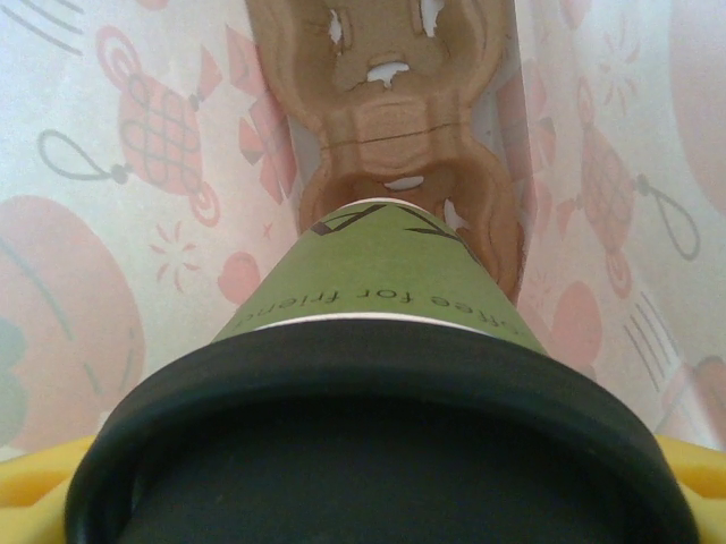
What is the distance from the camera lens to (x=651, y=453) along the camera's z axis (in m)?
0.06

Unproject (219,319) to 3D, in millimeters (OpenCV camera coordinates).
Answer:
(-50, 16, 160)

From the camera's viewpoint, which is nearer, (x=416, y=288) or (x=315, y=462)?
(x=315, y=462)

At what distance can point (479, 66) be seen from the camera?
191 millimetres

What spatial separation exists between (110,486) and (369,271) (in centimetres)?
5.4

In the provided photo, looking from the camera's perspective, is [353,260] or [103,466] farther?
[353,260]

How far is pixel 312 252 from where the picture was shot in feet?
0.33

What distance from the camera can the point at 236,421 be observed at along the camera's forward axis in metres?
0.06

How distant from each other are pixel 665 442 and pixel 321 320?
6.3 centimetres

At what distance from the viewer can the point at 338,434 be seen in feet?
0.17

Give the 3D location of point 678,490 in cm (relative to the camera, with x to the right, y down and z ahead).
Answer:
(4.4, 2.9, 6.0)

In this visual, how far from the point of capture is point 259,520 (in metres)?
0.05

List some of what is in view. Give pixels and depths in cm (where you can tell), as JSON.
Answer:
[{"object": "brown pulp carrier", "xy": [393, 137]}, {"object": "black lid", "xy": [374, 442], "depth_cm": 5.1}, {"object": "takeout coffee", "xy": [379, 289], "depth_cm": 7.1}]

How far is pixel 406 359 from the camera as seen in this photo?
0.05 m

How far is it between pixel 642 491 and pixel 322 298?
0.05 m

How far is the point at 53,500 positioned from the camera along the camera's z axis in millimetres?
61
